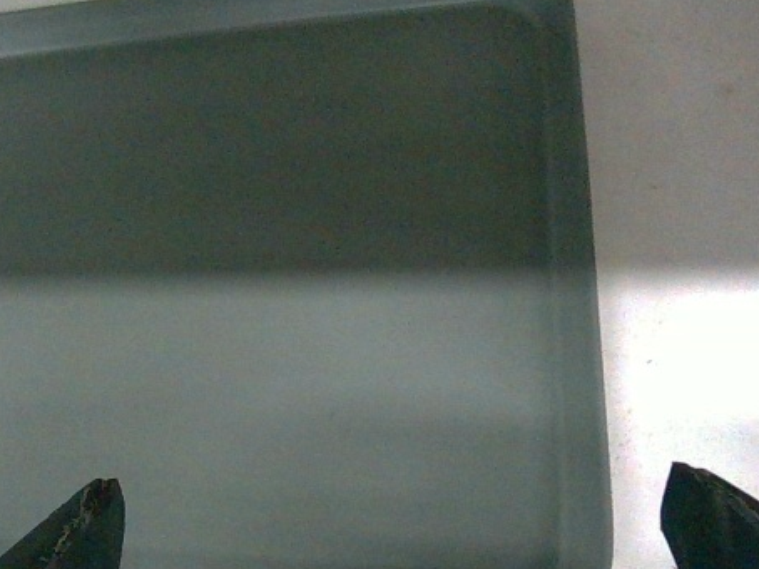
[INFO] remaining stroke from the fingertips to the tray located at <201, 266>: 130 mm.
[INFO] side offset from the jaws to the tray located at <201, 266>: 53 mm left.
